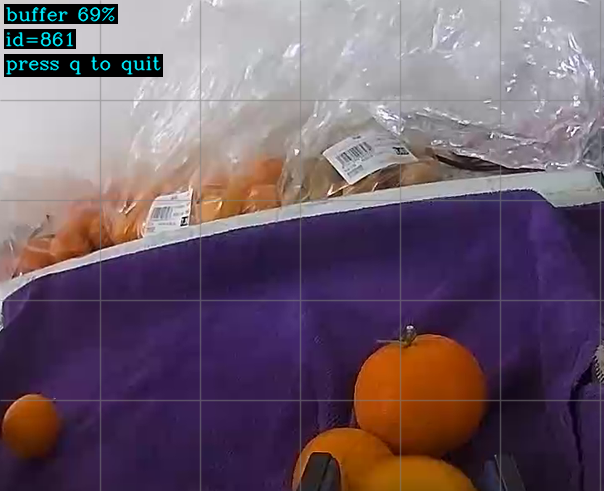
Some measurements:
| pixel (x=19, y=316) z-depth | 30.9cm. |
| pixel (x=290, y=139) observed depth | 38.8cm. |
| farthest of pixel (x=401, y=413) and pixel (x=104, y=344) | Pixel (x=104, y=344). |
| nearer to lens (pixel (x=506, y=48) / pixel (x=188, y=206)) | Pixel (x=506, y=48). |
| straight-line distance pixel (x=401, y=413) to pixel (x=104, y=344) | 21.0cm. |
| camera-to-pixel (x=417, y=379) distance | 14.3cm. |
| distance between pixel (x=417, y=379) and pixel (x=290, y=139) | 27.6cm. |
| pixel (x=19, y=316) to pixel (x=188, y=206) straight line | 14.6cm. |
